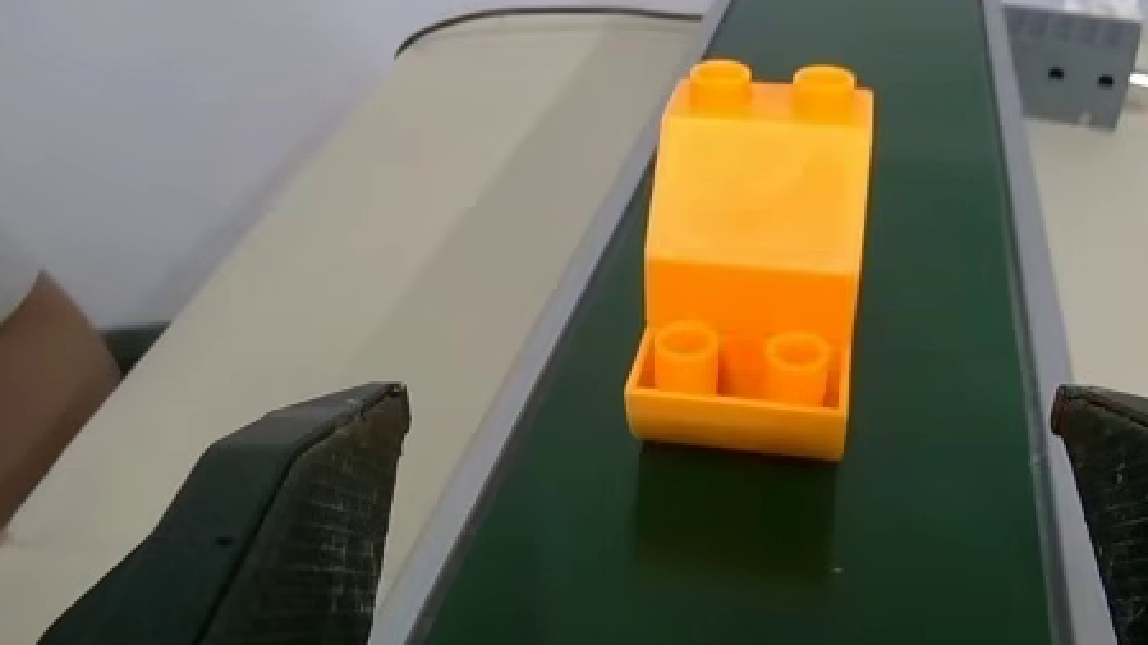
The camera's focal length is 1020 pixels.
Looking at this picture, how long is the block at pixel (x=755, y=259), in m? Approximately 0.056m
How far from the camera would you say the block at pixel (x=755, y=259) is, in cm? Approximately 14.0cm
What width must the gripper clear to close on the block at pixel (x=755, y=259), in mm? Approximately 30mm
